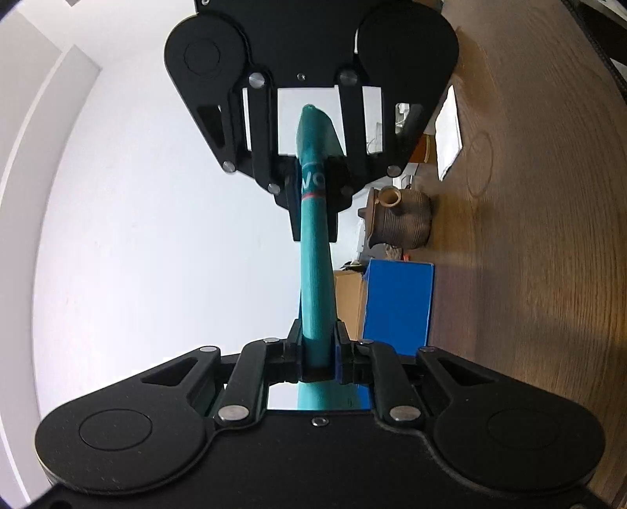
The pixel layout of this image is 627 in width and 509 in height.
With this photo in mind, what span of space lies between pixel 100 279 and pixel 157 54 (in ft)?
3.47

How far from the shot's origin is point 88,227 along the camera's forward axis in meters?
0.90

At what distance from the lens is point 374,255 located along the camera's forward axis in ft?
2.33

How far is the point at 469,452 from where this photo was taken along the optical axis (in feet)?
0.14

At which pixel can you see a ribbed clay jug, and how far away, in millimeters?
(399, 221), 441 millimeters

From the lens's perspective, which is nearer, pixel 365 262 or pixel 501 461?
pixel 501 461

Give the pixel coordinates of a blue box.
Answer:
[397, 305]

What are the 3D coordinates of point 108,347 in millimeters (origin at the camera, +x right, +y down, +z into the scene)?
(-794, 332, 852)

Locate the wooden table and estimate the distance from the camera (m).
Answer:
(529,274), 0.167 m

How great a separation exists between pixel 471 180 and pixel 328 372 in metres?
0.28

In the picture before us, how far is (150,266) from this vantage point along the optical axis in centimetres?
86.8

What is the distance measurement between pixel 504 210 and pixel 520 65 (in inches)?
5.15

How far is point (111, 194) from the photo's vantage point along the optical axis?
90.6 centimetres

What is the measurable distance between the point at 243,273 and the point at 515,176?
75.8 centimetres

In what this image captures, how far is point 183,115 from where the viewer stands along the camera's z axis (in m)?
0.91

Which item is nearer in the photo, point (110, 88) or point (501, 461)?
point (501, 461)

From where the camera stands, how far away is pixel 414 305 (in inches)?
15.61

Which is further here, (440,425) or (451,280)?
(451,280)

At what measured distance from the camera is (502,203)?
8.55 inches

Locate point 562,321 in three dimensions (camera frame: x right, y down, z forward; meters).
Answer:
(0.140, 0.036, 0.123)
